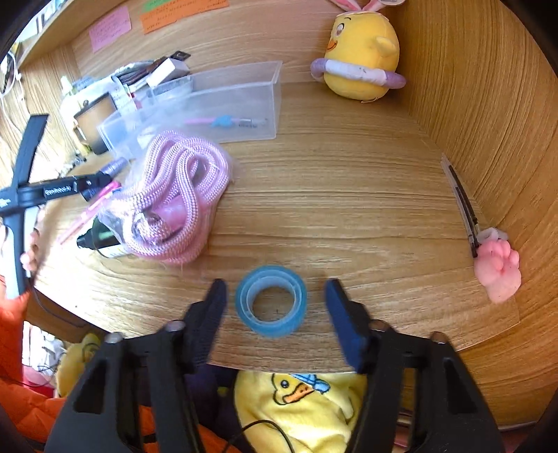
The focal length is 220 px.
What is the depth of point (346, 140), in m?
0.227
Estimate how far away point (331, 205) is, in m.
0.170
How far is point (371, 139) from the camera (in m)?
0.227
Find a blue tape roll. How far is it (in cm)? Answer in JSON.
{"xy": [264, 277], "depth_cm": 12.0}
